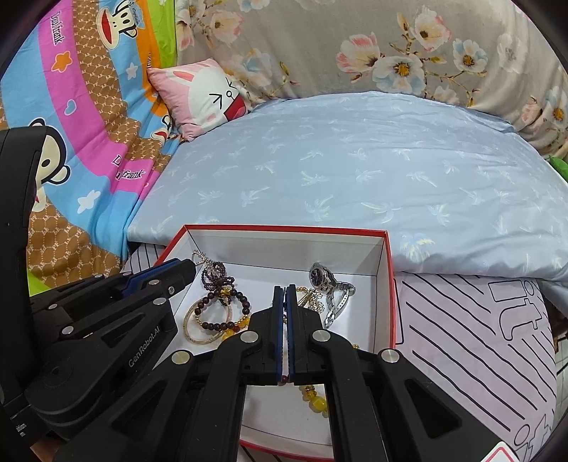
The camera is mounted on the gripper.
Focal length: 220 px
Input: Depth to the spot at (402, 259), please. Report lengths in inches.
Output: 7.9 inches
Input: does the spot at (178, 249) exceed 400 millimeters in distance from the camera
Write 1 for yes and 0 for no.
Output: 0
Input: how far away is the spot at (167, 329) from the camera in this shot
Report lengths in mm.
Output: 86 millimeters
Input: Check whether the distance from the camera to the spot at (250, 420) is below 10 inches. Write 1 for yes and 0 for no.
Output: 1
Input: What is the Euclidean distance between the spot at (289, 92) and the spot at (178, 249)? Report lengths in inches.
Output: 33.7 inches
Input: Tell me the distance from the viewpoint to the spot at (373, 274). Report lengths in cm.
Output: 22.1 centimeters
